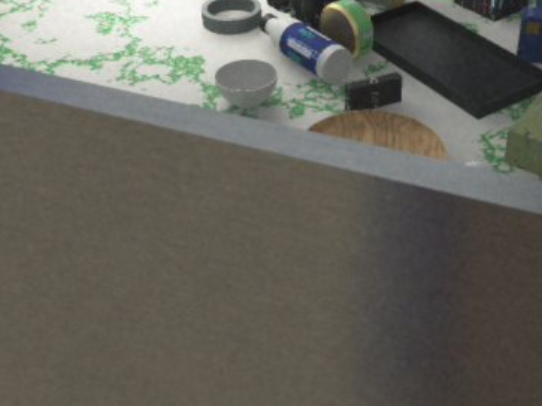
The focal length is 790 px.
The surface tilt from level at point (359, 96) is 89°.
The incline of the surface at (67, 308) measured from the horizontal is 90°.
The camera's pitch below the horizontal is 39°.
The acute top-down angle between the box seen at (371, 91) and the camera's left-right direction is 20°.
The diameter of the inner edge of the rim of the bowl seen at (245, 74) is 8.0 centimeters.
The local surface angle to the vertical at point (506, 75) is 90°.
